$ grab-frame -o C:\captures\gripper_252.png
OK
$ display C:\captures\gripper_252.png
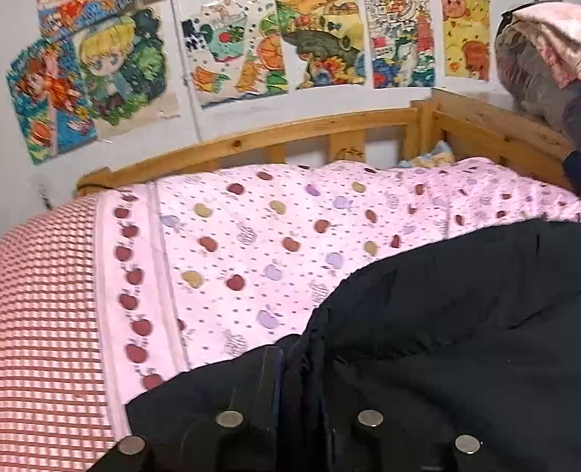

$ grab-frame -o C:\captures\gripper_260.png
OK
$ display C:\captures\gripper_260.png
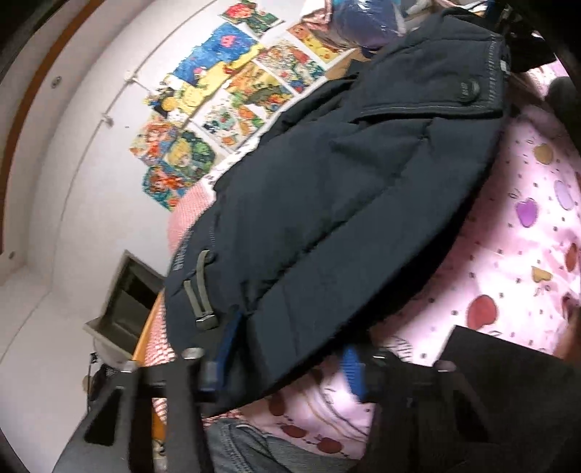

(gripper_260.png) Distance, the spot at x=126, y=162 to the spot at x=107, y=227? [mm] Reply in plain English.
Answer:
Measured point to point, the spot at x=126, y=162 and the spot at x=107, y=227 are 524 mm apart.
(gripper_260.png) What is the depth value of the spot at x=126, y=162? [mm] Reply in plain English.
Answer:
From where the picture was taken, the spot at x=126, y=162 is about 1124 mm away.
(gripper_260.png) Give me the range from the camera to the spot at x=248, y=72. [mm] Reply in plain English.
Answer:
The camera sees the spot at x=248, y=72 at a depth of 1021 mm.
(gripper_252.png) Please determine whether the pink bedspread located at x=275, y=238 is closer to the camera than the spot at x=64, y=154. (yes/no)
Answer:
Yes
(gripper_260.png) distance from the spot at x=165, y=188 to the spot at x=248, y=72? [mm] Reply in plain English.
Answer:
The actual distance between the spot at x=165, y=188 and the spot at x=248, y=72 is close to 910 mm.
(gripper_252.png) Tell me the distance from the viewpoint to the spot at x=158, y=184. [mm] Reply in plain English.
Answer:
The z-distance from the camera to the spot at x=158, y=184 is 352 mm.
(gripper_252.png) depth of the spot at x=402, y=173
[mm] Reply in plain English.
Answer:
In camera coordinates, the spot at x=402, y=173 has a depth of 481 mm.
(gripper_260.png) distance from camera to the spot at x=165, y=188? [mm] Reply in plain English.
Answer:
From the lens, the spot at x=165, y=188 is about 1266 mm away.
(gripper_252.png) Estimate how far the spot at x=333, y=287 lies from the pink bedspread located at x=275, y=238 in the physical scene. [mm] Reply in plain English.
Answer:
Going straight from the pink bedspread located at x=275, y=238 to the spot at x=333, y=287 covers 84 mm.
